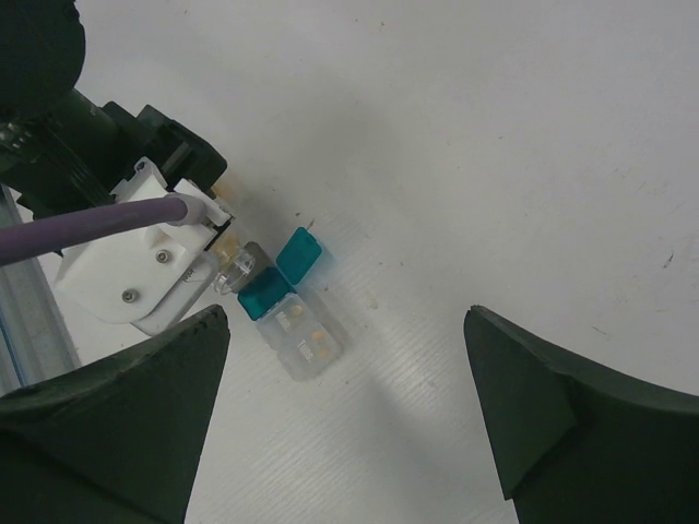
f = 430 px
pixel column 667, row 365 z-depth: 27 cm
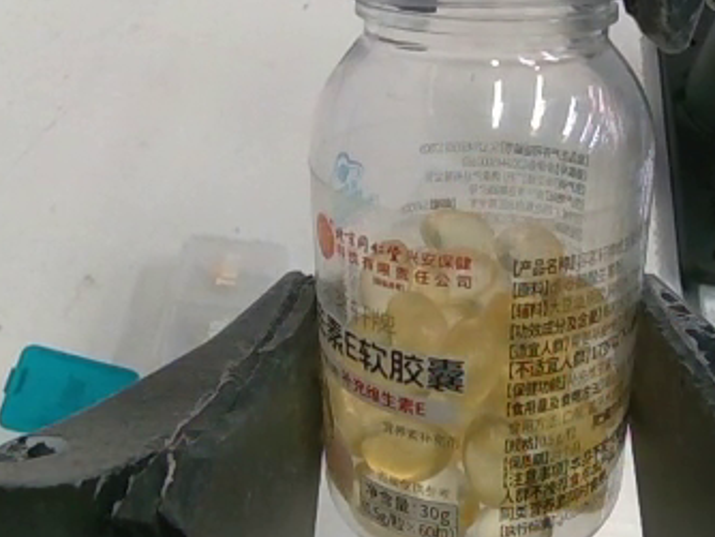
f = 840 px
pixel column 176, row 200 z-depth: 37 cm
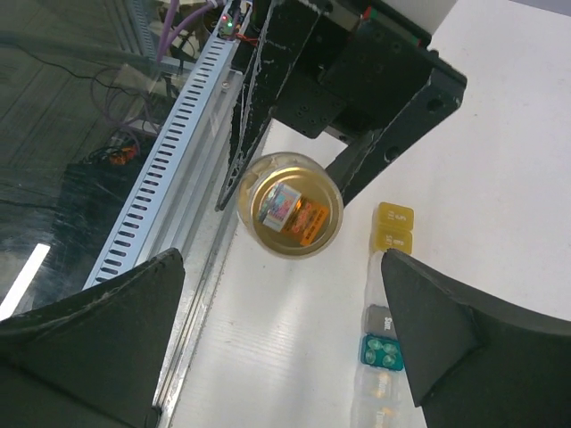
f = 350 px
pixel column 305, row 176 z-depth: 14 cm
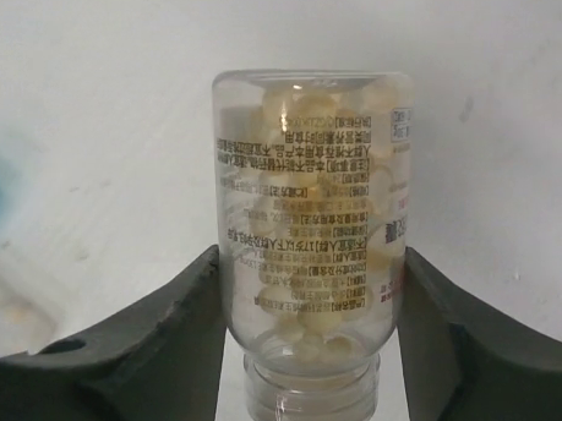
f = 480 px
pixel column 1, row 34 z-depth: 25 cm
